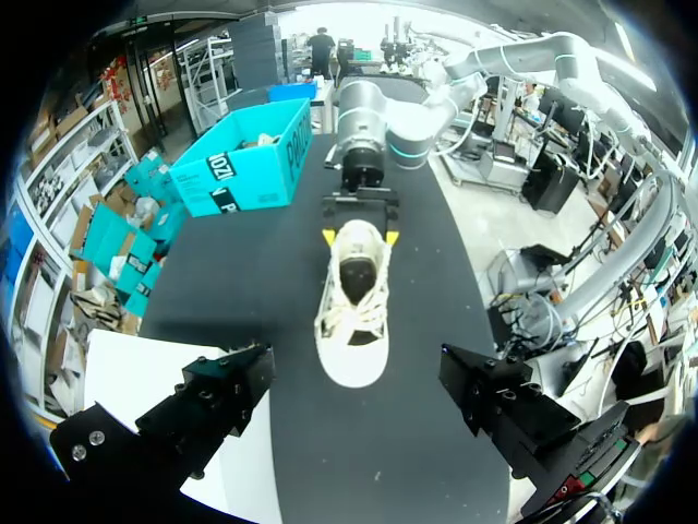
What's the z-distance of the spot at pixel (299,379) from the camera (metres)? Round it.
0.29
what depth is the spot at pixel (212,105) at
[metres] Round it.
2.01
Please report the distance between the lens and the spot at pixel (484,130). [metres] Round it.
1.95
